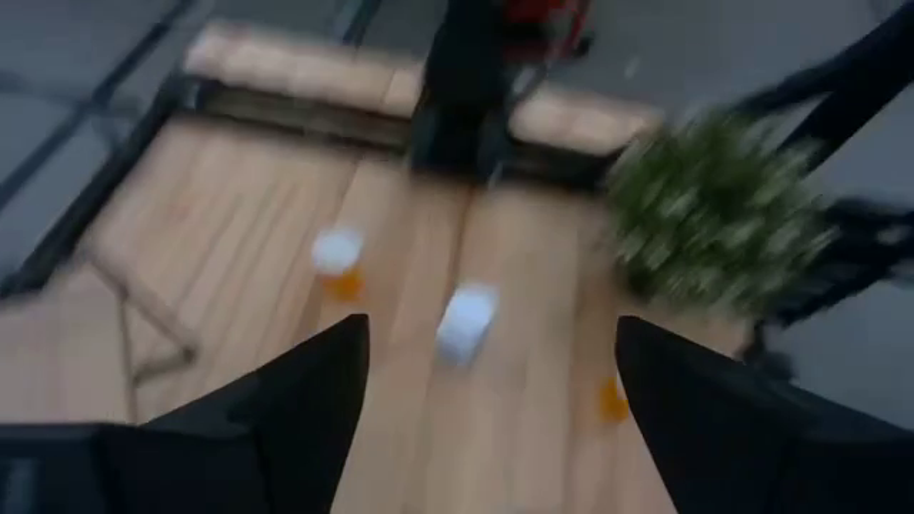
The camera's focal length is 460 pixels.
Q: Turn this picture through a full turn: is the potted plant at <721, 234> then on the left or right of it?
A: Right.
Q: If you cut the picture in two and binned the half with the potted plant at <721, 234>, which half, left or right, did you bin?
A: Right.
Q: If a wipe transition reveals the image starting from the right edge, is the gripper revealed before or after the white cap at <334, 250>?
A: Before.
